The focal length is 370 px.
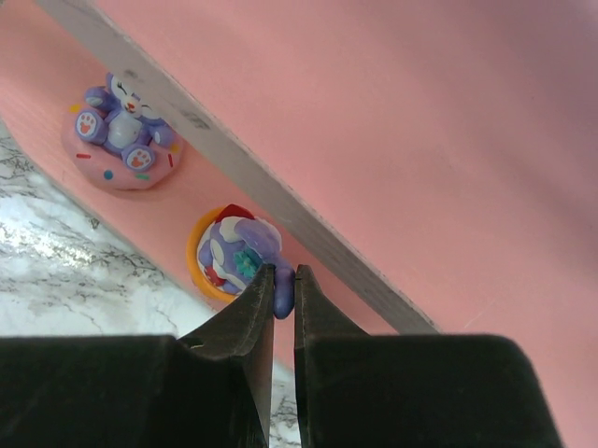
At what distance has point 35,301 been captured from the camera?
0.206 meters

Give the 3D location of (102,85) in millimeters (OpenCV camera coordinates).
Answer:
(-120, -85, 220)

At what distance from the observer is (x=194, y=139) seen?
73mm

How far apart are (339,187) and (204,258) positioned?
0.382ft

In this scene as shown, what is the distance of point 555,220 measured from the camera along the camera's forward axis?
0.105 meters

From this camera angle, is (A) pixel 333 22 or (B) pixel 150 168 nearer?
(A) pixel 333 22

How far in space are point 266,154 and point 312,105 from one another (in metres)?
0.016

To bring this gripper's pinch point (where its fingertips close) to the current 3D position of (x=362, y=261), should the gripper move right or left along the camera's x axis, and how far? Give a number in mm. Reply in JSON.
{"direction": "right", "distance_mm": 18}

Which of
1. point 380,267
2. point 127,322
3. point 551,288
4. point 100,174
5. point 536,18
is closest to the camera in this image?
point 380,267

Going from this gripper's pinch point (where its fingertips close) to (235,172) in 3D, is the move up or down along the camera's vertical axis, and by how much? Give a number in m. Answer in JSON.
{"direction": "up", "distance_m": 0.030}

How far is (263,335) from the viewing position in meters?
0.101

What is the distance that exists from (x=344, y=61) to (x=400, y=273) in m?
0.048

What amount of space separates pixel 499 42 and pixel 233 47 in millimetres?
86

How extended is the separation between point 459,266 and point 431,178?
0.021 meters

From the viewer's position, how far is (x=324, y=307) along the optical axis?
99mm

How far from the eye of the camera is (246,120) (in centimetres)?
6.8

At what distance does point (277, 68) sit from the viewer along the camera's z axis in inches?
2.88

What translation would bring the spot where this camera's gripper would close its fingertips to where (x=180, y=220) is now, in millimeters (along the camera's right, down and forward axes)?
(-67, -23, 74)

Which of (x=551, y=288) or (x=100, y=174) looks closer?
(x=551, y=288)

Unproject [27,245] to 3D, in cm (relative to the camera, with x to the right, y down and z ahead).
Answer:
(-15.9, 1.1, 21.0)

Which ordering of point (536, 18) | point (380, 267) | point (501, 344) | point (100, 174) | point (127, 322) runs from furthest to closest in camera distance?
point (127, 322), point (100, 174), point (536, 18), point (380, 267), point (501, 344)

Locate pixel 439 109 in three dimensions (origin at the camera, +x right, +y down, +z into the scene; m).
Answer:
(0.035, -0.029, 0.092)

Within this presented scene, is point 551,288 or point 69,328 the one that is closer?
point 551,288

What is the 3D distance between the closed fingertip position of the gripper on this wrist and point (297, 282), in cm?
1.9

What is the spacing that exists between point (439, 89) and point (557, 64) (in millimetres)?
59

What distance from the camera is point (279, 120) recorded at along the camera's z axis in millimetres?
71

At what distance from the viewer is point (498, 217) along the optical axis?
0.094 m
